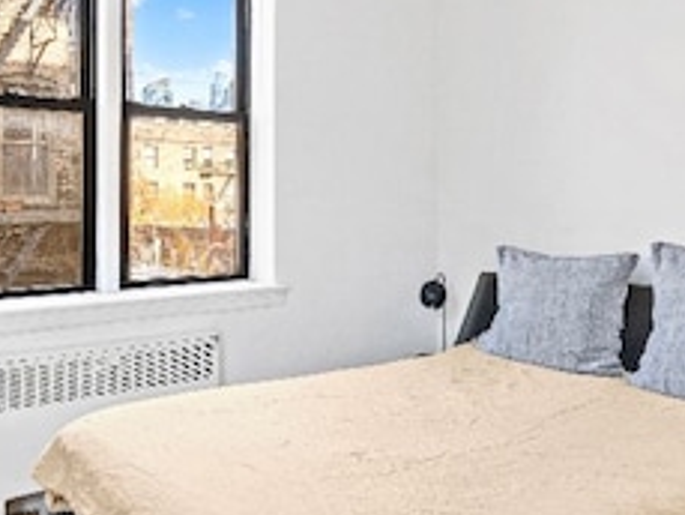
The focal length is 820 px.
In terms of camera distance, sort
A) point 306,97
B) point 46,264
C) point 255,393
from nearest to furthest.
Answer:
point 255,393 < point 46,264 < point 306,97

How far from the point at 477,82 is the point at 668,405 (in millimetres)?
1946

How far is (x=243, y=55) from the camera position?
3.64 meters

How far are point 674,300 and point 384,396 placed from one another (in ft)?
3.41

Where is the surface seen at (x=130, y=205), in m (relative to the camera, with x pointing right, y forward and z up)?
(-0.88, 3.30, 0.22)

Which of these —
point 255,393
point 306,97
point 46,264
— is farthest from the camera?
point 306,97

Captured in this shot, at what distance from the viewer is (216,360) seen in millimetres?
3378

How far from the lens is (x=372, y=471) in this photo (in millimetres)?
1983

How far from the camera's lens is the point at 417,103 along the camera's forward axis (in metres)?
4.10

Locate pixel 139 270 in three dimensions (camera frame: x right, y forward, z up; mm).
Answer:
(-852, 3355, -49)

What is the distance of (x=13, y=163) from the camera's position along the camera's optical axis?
9.84 feet

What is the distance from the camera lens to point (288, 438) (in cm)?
220

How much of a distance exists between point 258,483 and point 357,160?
222cm

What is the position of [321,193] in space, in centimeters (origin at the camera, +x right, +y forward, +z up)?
(-11, 374, 30)

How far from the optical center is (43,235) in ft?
10.1

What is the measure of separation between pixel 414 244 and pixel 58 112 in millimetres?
1861

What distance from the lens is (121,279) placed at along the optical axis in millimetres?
3262

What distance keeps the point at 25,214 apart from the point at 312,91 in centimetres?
137

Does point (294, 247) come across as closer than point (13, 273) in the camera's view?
No

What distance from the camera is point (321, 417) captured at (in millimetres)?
2401

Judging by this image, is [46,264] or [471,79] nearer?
[46,264]

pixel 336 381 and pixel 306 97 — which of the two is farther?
pixel 306 97

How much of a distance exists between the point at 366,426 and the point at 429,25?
2.47m
